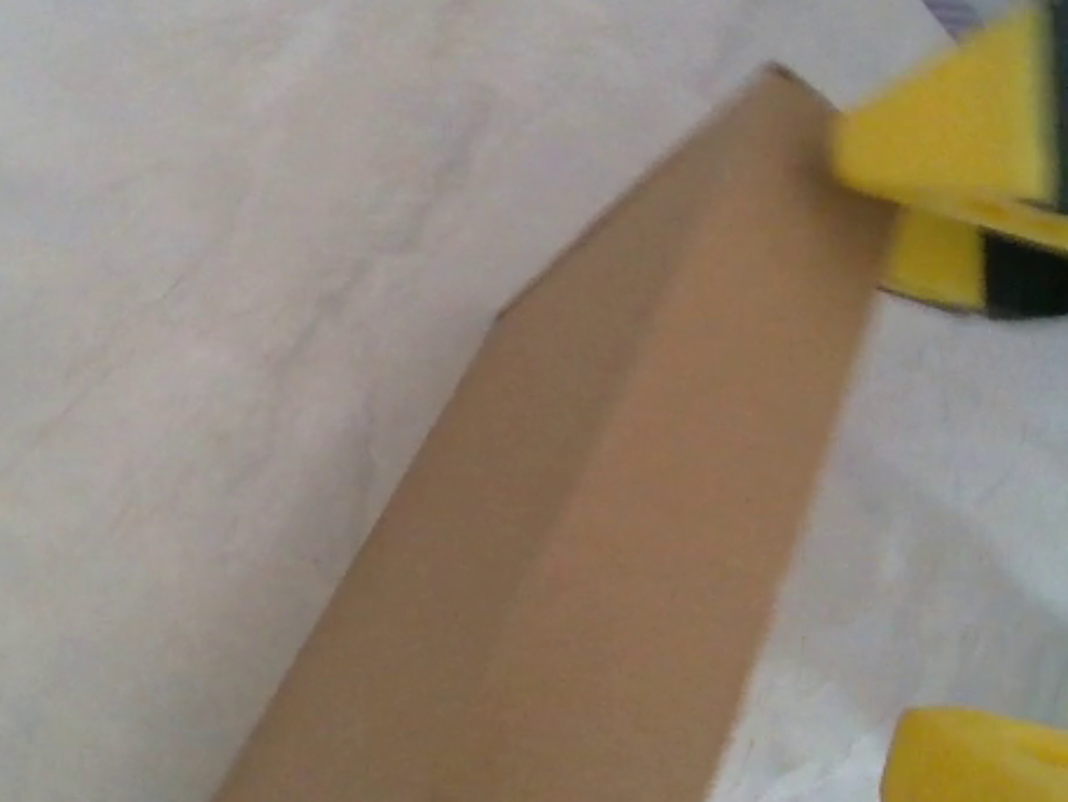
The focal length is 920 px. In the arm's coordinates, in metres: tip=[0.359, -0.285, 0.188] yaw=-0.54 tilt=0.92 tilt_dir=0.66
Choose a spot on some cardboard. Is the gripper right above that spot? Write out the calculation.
Cardboard: at (466, 786)
Going straight down, the gripper lands at: (139, 773)
Offset right in the image ≈ 0.023 m
Offset up in the image ≈ -0.003 m
Image right, in the arm's axes = (cos(yaw), sin(yaw)) = (cos(-0.54), sin(-0.54)) = (0.858, -0.514)
Image up, in the arm's axes = (-sin(yaw), cos(yaw)) = (0.514, 0.858)
Move = offset right × image right + offset up × image up = 0.023 × (0.858, -0.514) + (-0.003) × (0.514, 0.858) = (0.018, -0.014) m
Goal = tip + move = (0.359, -0.285) + (0.018, -0.014) = (0.377, -0.299) m
Length of the move = √(0.018² + (-0.014)²) = 0.023 m
Lined up (within 0.02 m)? 0.023 ≥ 0.02, so no
